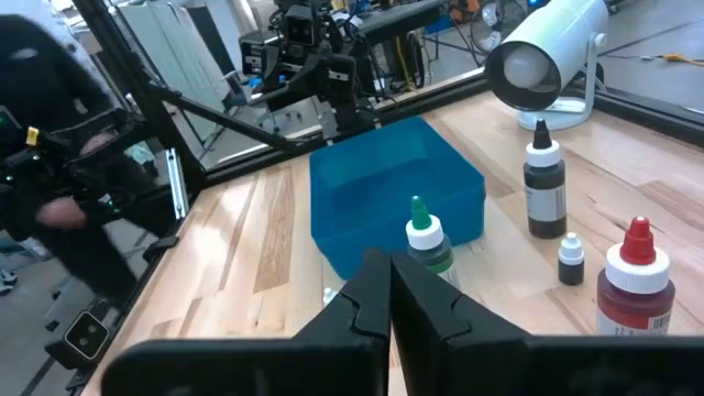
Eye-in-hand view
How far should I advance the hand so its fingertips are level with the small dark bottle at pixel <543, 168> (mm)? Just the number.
208
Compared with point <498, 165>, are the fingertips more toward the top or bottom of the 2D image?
bottom
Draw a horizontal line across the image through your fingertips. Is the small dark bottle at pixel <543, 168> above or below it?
above
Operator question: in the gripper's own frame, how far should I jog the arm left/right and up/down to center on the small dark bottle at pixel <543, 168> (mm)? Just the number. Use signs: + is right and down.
[158, 28]
